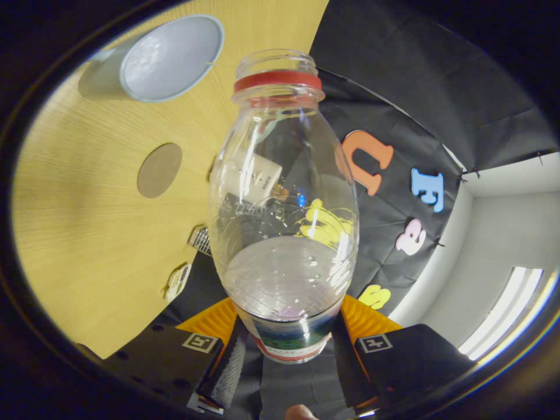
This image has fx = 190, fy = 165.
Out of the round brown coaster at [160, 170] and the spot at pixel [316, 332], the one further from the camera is the round brown coaster at [160, 170].
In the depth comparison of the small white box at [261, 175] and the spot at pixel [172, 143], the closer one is the small white box at [261, 175].
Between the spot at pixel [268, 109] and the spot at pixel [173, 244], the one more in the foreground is the spot at pixel [268, 109].
